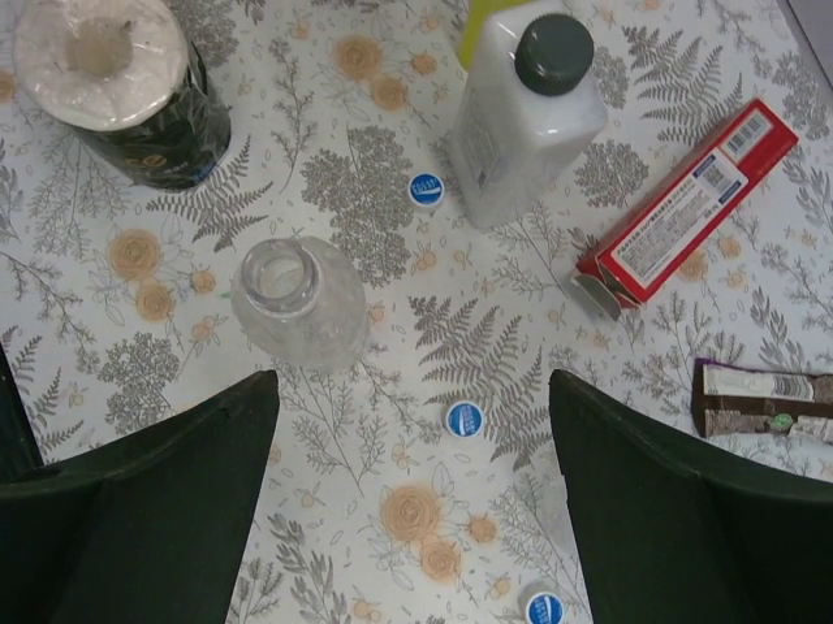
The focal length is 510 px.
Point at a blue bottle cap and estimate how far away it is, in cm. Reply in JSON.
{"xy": [426, 189], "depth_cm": 39.5}
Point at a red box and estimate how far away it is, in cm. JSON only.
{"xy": [629, 265], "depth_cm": 37.3}
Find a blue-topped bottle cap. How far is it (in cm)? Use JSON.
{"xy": [544, 603], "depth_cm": 36.8}
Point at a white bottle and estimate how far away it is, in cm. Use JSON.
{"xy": [534, 109], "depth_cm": 25.0}
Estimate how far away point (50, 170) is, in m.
0.395
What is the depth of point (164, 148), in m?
0.335
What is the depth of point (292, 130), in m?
0.409
